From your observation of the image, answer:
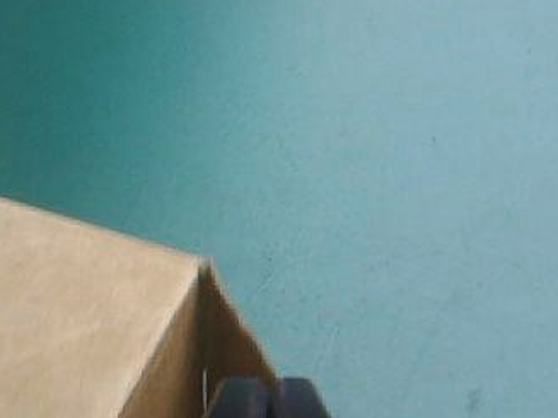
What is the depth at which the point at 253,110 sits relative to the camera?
0.475 meters

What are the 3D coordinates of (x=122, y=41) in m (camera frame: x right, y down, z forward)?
(-0.092, -0.098, 0.494)

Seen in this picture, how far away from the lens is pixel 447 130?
474 mm

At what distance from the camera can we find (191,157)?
0.457m

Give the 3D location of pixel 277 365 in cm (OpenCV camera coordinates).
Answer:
(-0.1, 7.5, 40.4)

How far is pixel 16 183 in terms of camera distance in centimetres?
44.4

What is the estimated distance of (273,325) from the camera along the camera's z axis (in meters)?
0.413

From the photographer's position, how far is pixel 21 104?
1.536 feet

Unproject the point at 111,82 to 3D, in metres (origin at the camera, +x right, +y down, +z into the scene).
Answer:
(-0.095, -0.072, 0.479)

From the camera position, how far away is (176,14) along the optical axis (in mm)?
506

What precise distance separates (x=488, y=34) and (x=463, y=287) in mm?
168

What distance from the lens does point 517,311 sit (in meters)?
0.423

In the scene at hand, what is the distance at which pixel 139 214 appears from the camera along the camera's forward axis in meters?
0.439

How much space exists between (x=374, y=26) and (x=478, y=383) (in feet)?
0.728

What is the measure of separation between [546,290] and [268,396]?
0.346m

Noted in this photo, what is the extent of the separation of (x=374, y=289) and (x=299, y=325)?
0.141 feet

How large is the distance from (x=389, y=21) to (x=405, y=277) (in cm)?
16.9

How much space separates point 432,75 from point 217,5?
0.444ft
